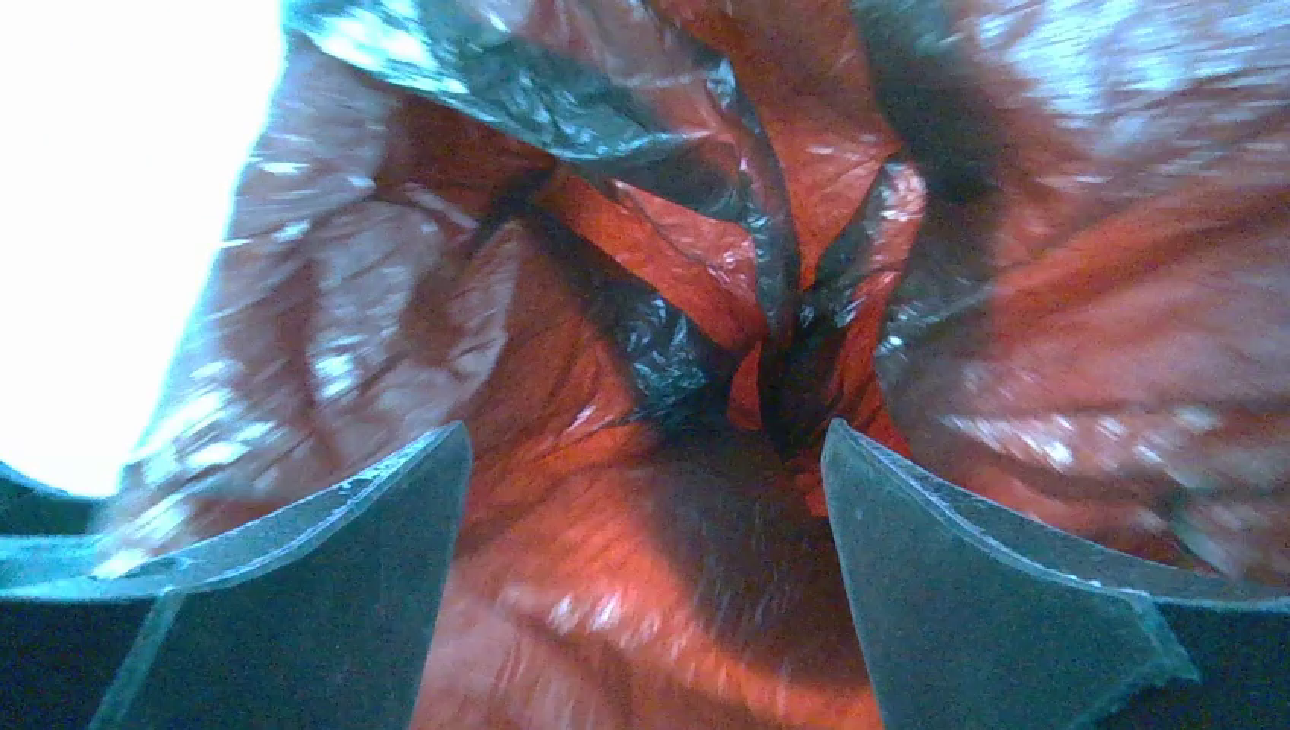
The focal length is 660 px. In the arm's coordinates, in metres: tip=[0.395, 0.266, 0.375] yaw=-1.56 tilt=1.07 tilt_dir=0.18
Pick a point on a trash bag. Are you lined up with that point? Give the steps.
Trash bag: at (638, 231)
Spot straight below the gripper: (757, 453)
Gap right in the picture: about -0.041 m
Gap up in the picture: about 0.096 m
Picture right, in the arm's axes = (cos(yaw), sin(yaw)) = (cos(-1.56), sin(-1.56)) = (0.011, -1.000)
Picture up, in the arm's axes = (-sin(yaw), cos(yaw)) = (1.000, 0.011)
Move = gap right * picture right + gap up * picture up = -0.041 * (0.011, -1.000) + 0.096 * (1.000, 0.011) = (0.096, 0.042) m
Target = tip + move = (0.395, 0.266) + (0.096, 0.042) = (0.491, 0.308) m
Distance to move = sqrt(0.096^2 + 0.042^2) = 0.105 m
Lined up (within 0.02 m)? 0.105 >= 0.02, so no
